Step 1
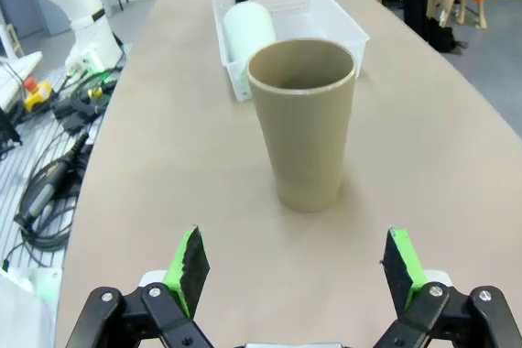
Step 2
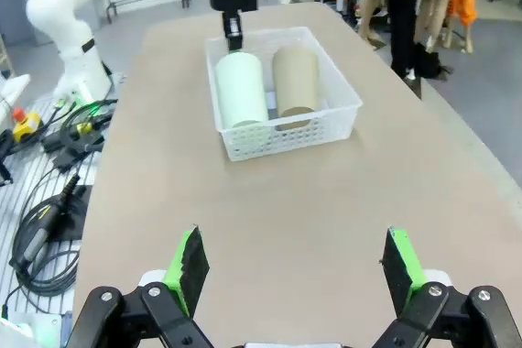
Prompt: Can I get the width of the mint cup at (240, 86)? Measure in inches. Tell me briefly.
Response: Just about 2.9 inches.

